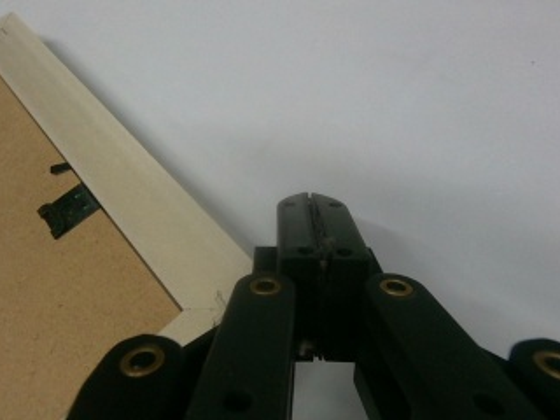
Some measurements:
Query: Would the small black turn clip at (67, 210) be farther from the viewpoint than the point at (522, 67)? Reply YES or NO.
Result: NO
